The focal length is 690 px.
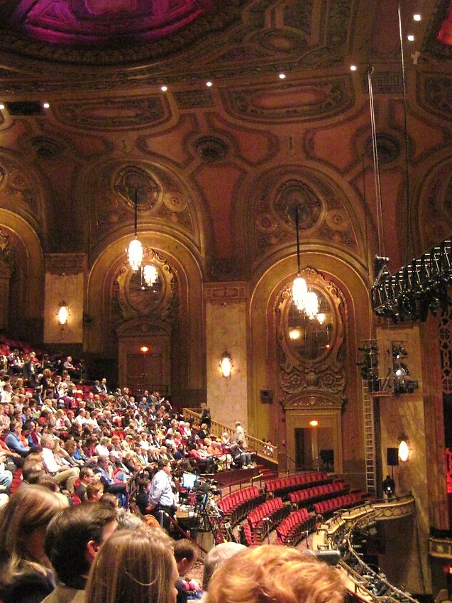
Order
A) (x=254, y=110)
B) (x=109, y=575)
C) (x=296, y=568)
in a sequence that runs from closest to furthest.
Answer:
(x=296, y=568) → (x=109, y=575) → (x=254, y=110)

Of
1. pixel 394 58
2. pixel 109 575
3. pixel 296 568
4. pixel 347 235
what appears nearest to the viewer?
pixel 296 568

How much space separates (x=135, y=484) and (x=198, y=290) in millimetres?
12024

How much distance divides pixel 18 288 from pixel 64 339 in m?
2.40

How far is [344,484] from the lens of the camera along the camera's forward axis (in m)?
20.1

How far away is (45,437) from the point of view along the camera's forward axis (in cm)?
1029

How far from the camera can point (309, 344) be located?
2189cm

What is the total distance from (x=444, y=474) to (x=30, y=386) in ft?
39.0

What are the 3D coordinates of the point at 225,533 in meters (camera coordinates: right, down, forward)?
(-0.01, 3.56, 10.73)

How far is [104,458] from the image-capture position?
10755 millimetres

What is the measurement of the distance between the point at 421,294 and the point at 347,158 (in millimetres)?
9679

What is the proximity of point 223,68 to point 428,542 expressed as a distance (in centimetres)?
1404

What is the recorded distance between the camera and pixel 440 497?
19.9m

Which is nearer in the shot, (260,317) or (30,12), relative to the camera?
(30,12)

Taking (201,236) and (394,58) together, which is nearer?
(394,58)

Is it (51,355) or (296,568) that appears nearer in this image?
(296,568)

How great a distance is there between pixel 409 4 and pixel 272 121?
6.26 m

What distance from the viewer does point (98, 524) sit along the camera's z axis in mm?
2542

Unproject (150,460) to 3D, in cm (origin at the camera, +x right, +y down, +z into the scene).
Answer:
(-154, 323, 1415)

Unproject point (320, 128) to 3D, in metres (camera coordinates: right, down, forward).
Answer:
(2.62, -4.78, 19.01)

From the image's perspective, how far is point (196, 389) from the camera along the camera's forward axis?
21.9 meters

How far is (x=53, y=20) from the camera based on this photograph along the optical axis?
15.8 meters

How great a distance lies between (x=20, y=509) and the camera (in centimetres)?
276
